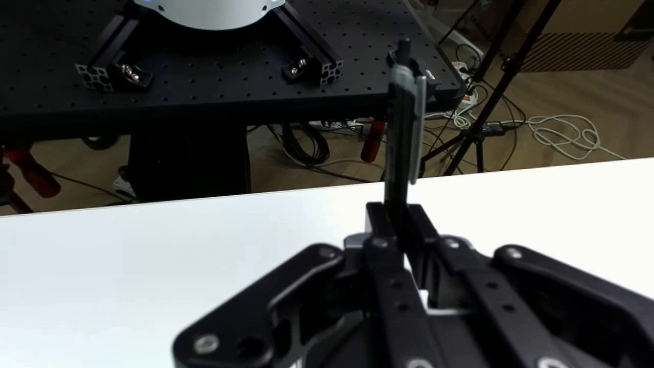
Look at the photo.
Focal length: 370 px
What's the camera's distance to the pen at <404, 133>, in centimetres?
About 15.1 centimetres
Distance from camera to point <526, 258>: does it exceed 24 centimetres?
No
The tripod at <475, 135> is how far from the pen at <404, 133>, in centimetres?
About 92.3 centimetres
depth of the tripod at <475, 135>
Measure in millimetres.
About 994 millimetres
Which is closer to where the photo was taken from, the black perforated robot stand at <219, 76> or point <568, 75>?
The black perforated robot stand at <219, 76>
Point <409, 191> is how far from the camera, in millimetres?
About 438 millimetres
